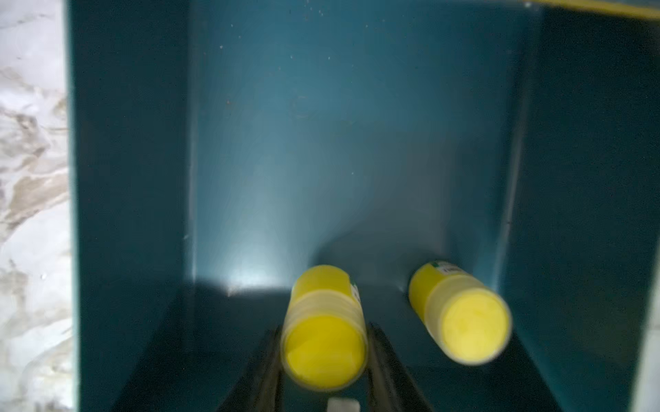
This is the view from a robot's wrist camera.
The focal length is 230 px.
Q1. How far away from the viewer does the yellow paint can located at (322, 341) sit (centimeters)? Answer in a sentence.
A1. Seen from the camera, the yellow paint can located at (322, 341) lies at a depth of 7.8 cm.

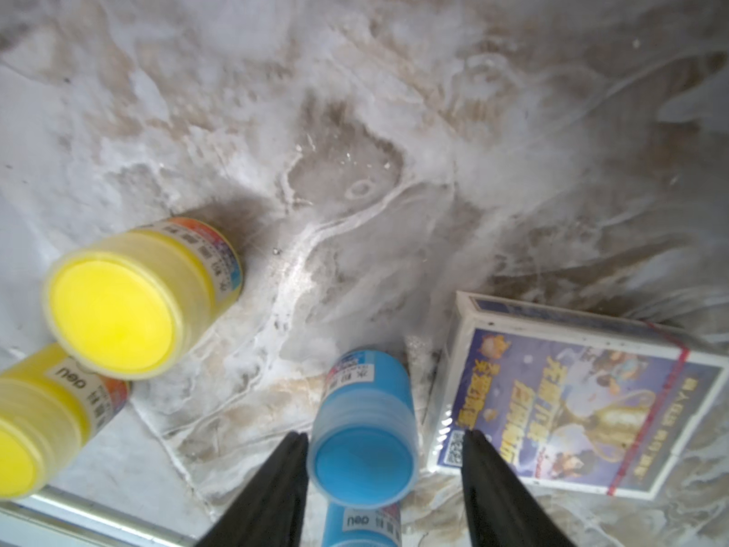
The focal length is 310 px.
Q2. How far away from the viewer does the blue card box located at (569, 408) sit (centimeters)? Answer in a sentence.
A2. Seen from the camera, the blue card box located at (569, 408) lies at a depth of 10.2 cm.

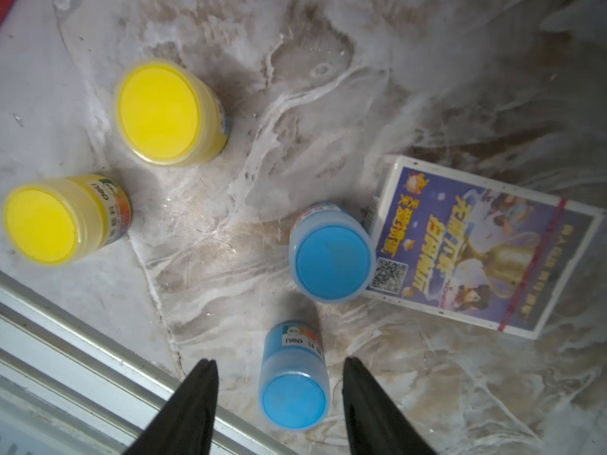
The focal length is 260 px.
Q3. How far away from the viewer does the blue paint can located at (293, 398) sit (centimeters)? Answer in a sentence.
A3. Seen from the camera, the blue paint can located at (293, 398) lies at a depth of 11.6 cm.

